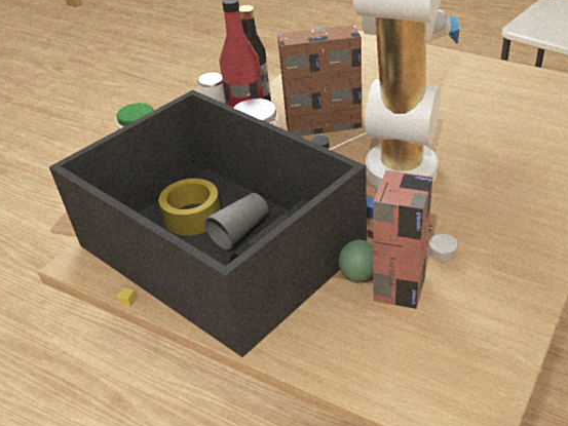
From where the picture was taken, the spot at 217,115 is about 47 inches away.
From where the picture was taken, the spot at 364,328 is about 39 inches away.
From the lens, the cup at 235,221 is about 44 inches away.
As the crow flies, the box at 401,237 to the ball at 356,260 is 5 inches.
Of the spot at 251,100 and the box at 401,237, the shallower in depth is the box at 401,237.
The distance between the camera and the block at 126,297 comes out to 41 inches.
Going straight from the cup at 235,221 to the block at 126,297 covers 8 inches.
